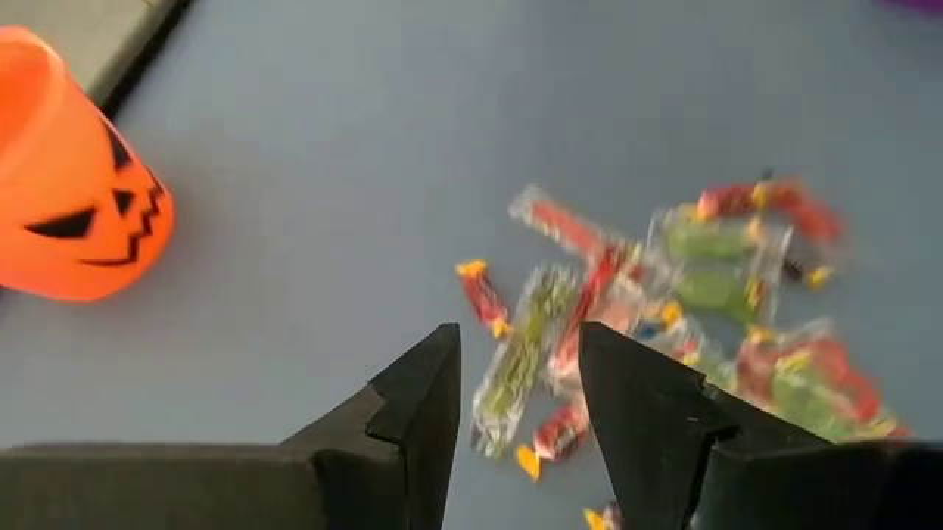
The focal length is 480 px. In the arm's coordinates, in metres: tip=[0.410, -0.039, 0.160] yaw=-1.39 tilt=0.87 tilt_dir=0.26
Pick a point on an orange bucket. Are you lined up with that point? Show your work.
Orange bucket: at (86, 203)
Going straight down, the gripper lands at: (522, 458)
Gap right in the image ≈ -0.252 m
Gap up in the image ≈ 0.134 m
Image right, in the arm's axes = (cos(yaw), sin(yaw)) = (cos(-1.39), sin(-1.39)) = (0.180, -0.984)
Image up, in the arm's axes = (-sin(yaw), cos(yaw)) = (0.984, 0.180)
Move = gap right · image right + gap up · image up = -0.252 · (0.180, -0.984) + 0.134 · (0.984, 0.180) = (0.086, 0.272) m
Target = tip + move = (0.410, -0.039) + (0.086, 0.272) = (0.496, 0.233) m
Length of the move = √(0.086² + 0.272²) = 0.285 m
Lined up (within 0.02 m)? 0.285 ≥ 0.02, so no
